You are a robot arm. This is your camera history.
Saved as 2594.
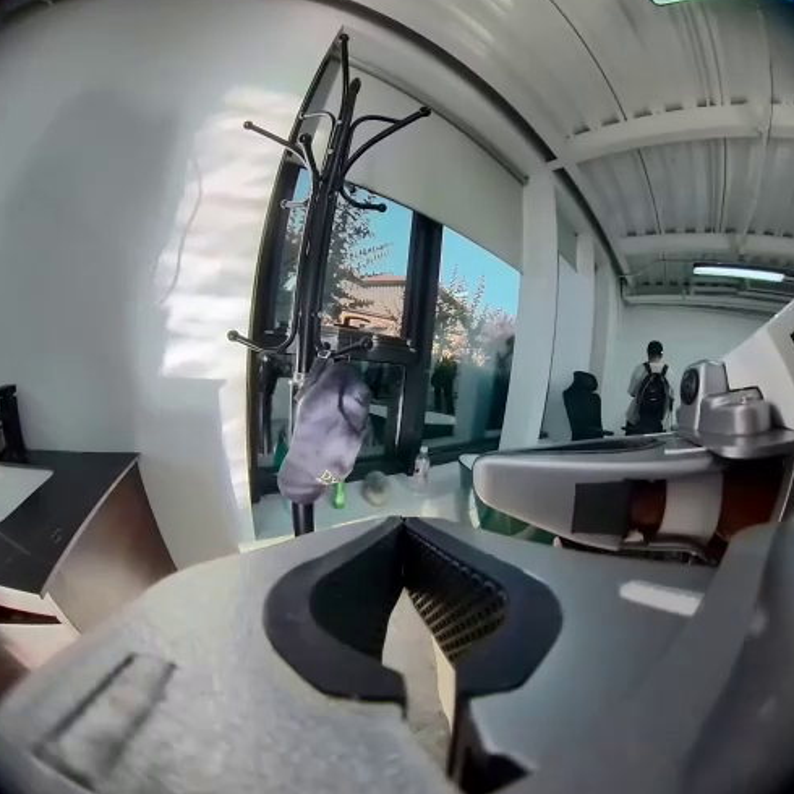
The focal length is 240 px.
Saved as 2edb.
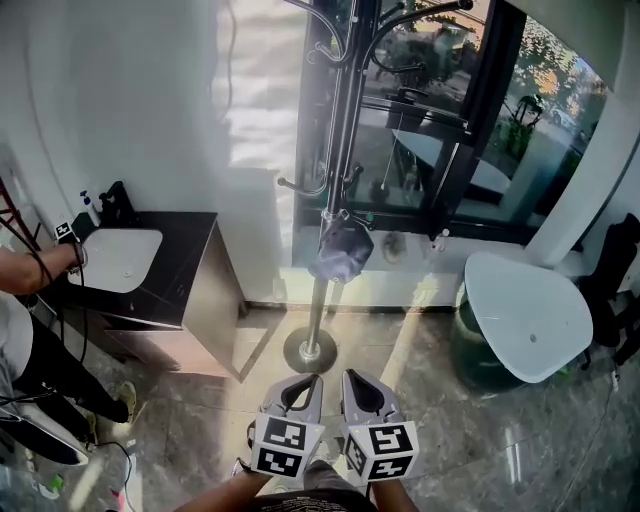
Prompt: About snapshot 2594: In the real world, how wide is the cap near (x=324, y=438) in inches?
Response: about 4.3 inches

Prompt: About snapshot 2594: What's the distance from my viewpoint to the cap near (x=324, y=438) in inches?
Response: about 14.6 inches

